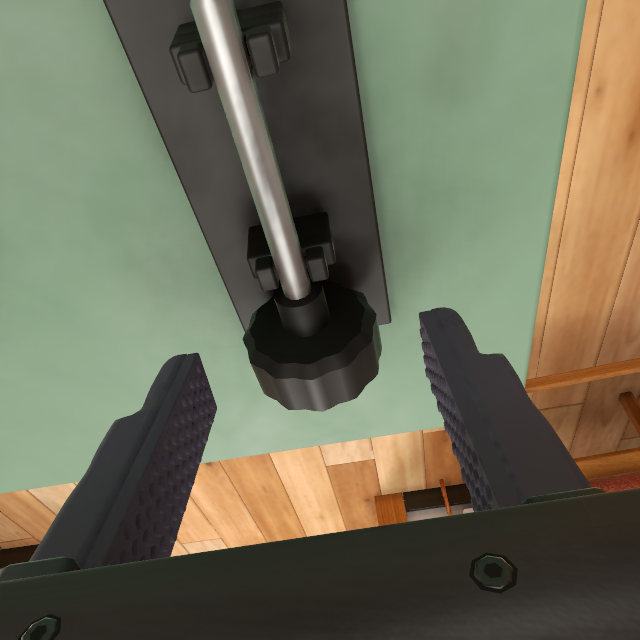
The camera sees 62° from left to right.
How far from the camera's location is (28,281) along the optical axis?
0.557 ft

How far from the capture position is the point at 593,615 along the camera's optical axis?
49 millimetres

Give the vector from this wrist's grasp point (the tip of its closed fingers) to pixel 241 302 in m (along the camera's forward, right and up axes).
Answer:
(0.024, -0.024, 0.018)

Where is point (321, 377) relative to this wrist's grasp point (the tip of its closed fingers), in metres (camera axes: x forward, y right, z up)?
(-0.008, 0.002, -0.004)

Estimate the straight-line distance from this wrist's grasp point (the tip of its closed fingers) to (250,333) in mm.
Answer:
21

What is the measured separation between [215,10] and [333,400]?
0.10 metres

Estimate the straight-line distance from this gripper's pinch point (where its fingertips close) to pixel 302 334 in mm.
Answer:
9

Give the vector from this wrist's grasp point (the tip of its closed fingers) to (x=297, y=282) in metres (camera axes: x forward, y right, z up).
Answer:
(-0.011, -0.004, 0.022)

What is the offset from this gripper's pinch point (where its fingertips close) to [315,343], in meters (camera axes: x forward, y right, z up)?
(-0.003, 0.001, 0.005)

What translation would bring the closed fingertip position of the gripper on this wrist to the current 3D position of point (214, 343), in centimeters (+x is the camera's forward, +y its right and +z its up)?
(4.3, -3.7, 0.3)

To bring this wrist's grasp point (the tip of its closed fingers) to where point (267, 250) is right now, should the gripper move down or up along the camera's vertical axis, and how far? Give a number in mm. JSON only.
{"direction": "up", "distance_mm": 31}

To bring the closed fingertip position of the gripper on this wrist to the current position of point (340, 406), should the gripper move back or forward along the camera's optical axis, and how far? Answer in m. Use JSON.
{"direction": "forward", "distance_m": 0.075}

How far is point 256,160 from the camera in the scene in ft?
0.38

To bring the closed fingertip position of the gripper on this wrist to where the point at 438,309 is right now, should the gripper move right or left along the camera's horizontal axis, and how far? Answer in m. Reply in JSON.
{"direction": "right", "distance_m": 0.034}

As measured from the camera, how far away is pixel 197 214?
0.498ft

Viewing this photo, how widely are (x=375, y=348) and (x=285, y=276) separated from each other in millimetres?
36

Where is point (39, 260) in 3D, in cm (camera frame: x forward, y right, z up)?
(16.4, -8.8, 1.9)

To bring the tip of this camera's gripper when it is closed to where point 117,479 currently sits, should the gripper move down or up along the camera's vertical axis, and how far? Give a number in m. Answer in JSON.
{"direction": "down", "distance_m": 0.019}

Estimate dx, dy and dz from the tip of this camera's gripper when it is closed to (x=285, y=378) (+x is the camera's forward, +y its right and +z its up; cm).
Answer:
(-0.6, -0.8, -0.4)
